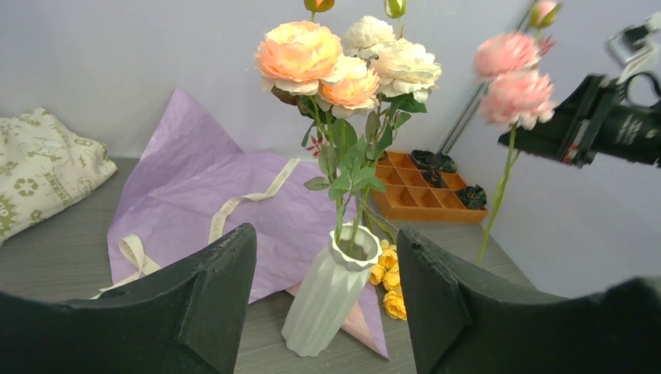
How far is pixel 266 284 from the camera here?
59.3 cm

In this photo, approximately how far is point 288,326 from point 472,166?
2.637 feet

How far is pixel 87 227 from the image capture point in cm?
57.9

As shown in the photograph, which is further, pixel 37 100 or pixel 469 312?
pixel 37 100

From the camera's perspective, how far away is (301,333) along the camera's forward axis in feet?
1.643

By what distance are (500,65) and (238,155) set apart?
64.6 centimetres

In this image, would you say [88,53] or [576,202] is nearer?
[88,53]

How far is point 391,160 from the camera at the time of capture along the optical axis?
1051mm

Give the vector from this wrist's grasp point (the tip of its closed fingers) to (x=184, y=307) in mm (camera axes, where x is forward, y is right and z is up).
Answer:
(-74, -31, -9)

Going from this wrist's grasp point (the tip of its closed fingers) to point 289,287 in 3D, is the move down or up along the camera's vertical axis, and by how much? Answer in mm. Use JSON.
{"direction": "down", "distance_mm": 159}

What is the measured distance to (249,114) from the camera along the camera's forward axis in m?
0.813

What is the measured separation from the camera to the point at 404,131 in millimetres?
1045

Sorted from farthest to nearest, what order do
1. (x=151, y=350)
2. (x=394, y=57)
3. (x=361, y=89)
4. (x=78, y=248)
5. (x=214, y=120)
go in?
1. (x=214, y=120)
2. (x=78, y=248)
3. (x=394, y=57)
4. (x=361, y=89)
5. (x=151, y=350)

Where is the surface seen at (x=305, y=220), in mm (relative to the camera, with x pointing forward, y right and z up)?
(769, -56, -72)

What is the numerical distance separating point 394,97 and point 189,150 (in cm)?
51.8

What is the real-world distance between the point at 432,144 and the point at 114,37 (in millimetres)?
910

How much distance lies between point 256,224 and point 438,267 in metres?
0.647

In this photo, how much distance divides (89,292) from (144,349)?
56.3 centimetres

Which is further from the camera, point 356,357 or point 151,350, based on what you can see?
point 356,357

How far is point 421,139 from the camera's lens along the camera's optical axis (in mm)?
1096

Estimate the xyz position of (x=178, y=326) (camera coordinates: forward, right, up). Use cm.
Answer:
(7.3, -3.3, -3.0)

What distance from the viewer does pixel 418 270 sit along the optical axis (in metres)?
0.109

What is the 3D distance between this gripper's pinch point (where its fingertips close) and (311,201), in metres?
0.679

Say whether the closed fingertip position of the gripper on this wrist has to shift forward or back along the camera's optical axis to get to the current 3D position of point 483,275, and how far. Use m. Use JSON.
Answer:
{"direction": "back", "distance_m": 0.063}

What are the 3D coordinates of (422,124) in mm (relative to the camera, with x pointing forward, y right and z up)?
(1048, 286, 203)

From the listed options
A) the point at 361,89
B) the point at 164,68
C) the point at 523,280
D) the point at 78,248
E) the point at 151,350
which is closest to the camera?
the point at 151,350

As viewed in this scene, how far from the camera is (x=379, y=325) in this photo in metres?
0.621
